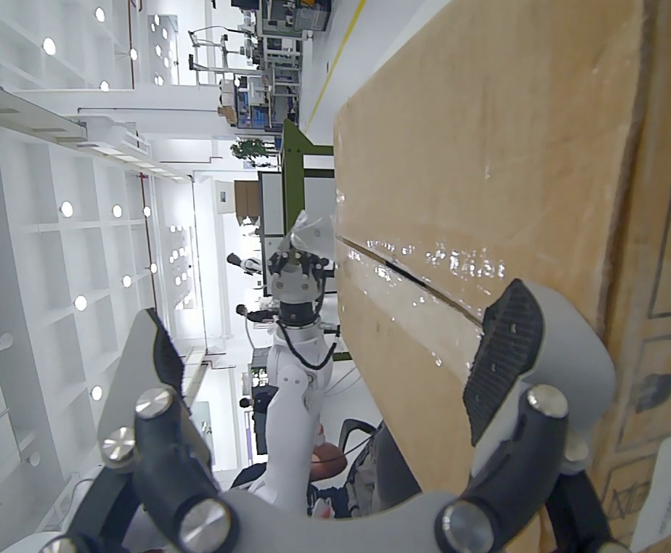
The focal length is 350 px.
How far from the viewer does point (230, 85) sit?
5493 millimetres

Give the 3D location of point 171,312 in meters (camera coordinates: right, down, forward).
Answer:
(-3.165, 0.688, 6.689)

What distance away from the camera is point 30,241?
430.0 cm

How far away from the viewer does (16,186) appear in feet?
13.52

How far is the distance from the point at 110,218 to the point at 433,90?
7036 mm

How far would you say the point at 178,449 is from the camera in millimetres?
71

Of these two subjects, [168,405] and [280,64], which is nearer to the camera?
[168,405]

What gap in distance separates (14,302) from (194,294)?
2.82 m

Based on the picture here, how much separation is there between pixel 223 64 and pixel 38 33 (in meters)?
2.38

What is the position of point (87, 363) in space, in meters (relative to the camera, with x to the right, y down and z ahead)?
(-3.755, 1.315, 5.196)

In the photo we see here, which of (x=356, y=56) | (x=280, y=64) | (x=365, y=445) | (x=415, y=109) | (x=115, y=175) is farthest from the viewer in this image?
(x=115, y=175)

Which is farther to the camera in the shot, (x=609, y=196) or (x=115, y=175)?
(x=115, y=175)

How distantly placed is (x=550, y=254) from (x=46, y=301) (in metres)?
5.86

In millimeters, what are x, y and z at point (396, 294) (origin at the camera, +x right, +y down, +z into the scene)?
(36, 11, 211)

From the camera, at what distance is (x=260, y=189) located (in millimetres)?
1823

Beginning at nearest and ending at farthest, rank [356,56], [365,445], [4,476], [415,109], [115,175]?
[415,109]
[365,445]
[356,56]
[4,476]
[115,175]

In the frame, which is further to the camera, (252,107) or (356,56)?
(252,107)

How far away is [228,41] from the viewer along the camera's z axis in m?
5.44

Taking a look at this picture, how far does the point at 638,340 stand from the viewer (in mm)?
74

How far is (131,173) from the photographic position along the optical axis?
6.60 meters

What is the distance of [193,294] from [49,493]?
11.713 ft

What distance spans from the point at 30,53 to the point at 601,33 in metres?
6.13

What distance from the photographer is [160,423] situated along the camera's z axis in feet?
0.25
